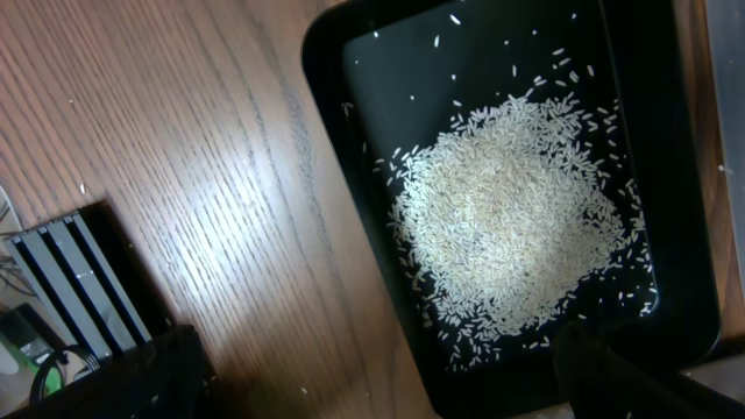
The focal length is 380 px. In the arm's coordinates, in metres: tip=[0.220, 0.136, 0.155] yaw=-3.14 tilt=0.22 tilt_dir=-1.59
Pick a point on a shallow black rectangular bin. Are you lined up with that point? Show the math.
Shallow black rectangular bin: pixel (370, 69)
Spot straight below the gripper: (372, 203)
Offset right in the picture ~ -0.002 m
Offset up in the picture ~ 0.084 m
Picture right, in the arm's axes = (cos(yaw), sin(yaw)) = (cos(-3.14), sin(-3.14)) = (-1.000, -0.002)
Picture up, in the arm's axes = (-sin(yaw), cos(yaw)) = (0.002, -1.000)
Move = offset right * picture right + offset up * picture up = -0.002 * (-1.000, -0.002) + 0.084 * (0.002, -1.000) = (0.002, -0.084) m
Goal = tip + move = (0.220, 0.136) + (0.002, -0.084) = (0.222, 0.052) m
Length of the move = sqrt(0.002**2 + (-0.084)**2) = 0.084 m
Lined up (within 0.02 m)? 0.084 >= 0.02, so no
